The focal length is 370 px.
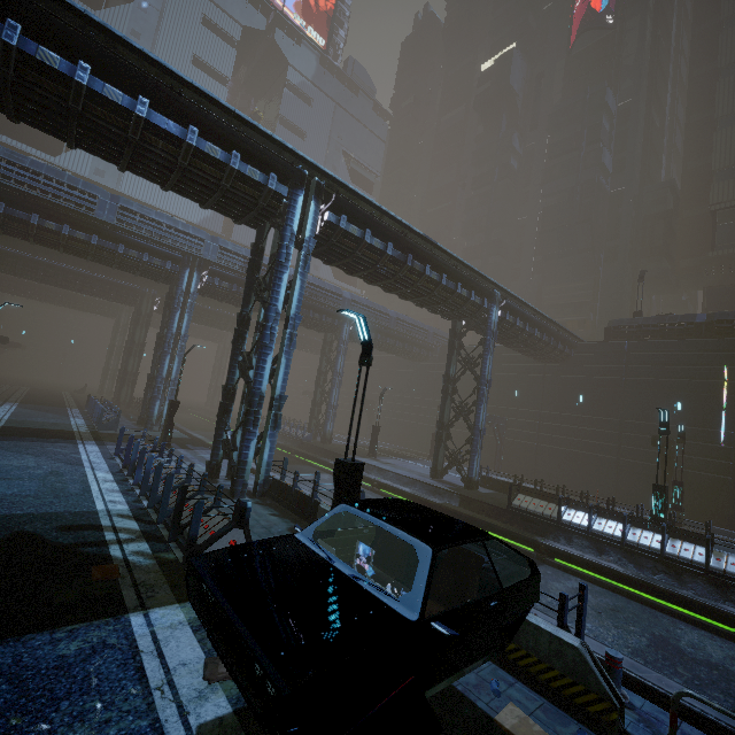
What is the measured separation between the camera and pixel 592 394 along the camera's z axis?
2931cm

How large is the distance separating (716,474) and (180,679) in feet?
100

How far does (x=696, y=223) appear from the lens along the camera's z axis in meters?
41.1

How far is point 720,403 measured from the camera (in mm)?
23672

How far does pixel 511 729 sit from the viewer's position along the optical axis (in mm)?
4609

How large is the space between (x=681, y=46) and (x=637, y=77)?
75.9 feet

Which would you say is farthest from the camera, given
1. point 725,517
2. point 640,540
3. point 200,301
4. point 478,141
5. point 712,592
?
point 478,141

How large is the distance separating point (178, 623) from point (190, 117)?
42.2 feet

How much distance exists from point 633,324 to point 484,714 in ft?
103

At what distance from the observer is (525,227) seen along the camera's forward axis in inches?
2115

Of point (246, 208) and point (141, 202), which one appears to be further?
point (141, 202)

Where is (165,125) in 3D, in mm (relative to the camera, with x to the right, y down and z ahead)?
(-5883, -7056, 10727)

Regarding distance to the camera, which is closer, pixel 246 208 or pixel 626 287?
pixel 246 208

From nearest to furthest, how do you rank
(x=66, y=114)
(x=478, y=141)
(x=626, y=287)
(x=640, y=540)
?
(x=66, y=114), (x=640, y=540), (x=626, y=287), (x=478, y=141)

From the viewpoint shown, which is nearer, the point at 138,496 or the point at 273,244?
the point at 138,496

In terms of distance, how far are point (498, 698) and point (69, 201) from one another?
91.5ft

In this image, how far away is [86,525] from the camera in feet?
27.8

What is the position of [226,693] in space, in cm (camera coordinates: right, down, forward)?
(-171, 396, 447)

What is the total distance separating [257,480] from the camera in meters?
12.8

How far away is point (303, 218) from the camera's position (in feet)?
49.1

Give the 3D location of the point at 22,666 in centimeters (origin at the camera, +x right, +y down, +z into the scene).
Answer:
(-411, 356, 438)

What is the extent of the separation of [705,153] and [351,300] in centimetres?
4444

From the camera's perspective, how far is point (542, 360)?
3123 cm
